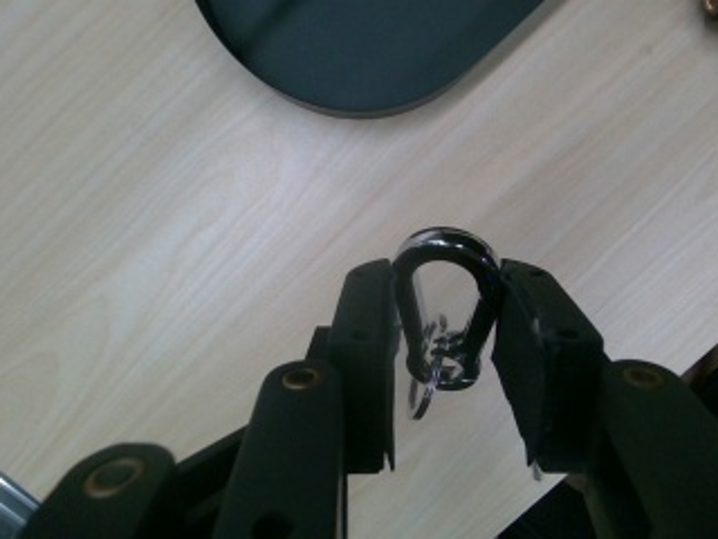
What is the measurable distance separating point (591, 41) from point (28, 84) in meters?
0.28

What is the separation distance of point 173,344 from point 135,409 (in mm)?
44

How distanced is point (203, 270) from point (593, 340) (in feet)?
0.73

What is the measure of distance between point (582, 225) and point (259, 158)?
6.78 inches

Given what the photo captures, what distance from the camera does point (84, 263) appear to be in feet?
0.86

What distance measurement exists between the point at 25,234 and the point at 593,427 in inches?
11.12

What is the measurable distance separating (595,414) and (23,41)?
0.29 meters

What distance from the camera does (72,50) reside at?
0.25 metres

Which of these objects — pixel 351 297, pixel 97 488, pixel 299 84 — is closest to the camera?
pixel 97 488

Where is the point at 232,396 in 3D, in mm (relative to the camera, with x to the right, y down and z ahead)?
(-68, 69, 272)

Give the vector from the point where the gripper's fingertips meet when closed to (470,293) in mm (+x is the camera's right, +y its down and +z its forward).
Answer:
(41, 5, 147)

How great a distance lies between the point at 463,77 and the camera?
24.0 centimetres

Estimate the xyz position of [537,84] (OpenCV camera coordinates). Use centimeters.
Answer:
(9.1, -9.4, 24.0)

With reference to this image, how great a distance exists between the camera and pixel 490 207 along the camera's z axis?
25.1 cm

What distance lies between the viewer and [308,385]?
0.07 meters

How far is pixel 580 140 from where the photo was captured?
0.799ft

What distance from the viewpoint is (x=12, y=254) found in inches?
10.38

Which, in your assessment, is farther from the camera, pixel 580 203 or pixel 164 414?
pixel 164 414

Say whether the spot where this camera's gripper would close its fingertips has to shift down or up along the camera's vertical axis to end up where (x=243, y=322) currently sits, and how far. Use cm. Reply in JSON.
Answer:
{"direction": "down", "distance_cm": 2.1}

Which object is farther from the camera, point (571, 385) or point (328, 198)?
point (328, 198)

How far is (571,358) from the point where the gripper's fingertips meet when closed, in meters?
0.04

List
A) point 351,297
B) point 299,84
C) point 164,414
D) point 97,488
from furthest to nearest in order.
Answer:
1. point 164,414
2. point 299,84
3. point 351,297
4. point 97,488

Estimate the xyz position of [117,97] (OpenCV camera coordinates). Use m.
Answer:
(-0.118, -0.085, 0.249)

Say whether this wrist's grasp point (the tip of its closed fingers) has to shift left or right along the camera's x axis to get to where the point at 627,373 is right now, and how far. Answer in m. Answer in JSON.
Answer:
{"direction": "right", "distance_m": 0.021}

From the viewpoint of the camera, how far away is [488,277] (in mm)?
96

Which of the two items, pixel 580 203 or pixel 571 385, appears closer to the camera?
pixel 571 385

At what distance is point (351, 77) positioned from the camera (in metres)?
0.24
